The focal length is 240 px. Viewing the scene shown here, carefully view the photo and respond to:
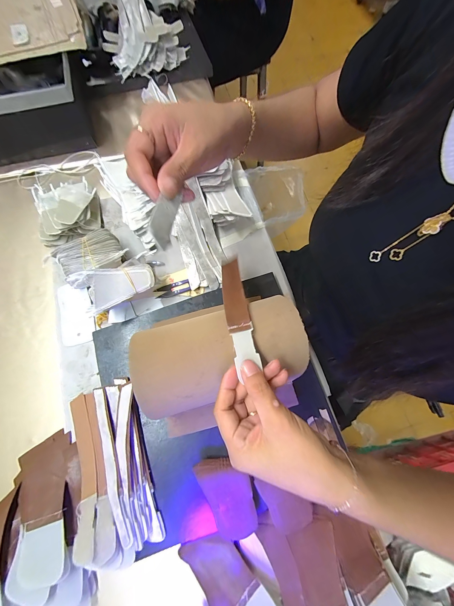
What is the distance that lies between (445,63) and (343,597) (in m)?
0.505

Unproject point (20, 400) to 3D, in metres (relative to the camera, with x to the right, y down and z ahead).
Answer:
(-0.314, 0.149, 0.370)

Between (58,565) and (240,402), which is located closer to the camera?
(240,402)

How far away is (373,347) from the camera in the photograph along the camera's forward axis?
0.212 meters

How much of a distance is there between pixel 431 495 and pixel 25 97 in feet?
2.470

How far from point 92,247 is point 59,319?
0.433ft

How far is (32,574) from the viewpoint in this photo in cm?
27.5

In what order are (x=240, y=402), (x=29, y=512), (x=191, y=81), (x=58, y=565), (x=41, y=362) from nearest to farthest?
(x=240, y=402) → (x=58, y=565) → (x=29, y=512) → (x=41, y=362) → (x=191, y=81)

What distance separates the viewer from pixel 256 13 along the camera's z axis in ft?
2.576

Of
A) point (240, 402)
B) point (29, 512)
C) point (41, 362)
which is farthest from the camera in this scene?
point (41, 362)

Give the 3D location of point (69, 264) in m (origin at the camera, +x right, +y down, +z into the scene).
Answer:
(-0.242, -0.059, 0.373)

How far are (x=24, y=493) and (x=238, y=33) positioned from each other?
127.4 cm

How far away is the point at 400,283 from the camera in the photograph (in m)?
0.194

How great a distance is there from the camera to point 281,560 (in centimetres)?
30.7

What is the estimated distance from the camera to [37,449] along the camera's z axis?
1.133 feet

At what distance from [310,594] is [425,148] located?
0.461 metres

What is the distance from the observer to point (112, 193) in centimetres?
45.3

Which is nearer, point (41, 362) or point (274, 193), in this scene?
point (41, 362)

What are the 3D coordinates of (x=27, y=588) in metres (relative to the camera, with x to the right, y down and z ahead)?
(-0.221, 0.317, 0.269)

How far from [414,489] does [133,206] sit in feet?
1.670

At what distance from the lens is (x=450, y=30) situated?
16.1 cm

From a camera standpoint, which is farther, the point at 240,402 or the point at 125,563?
the point at 125,563

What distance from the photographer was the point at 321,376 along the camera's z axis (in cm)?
39.2
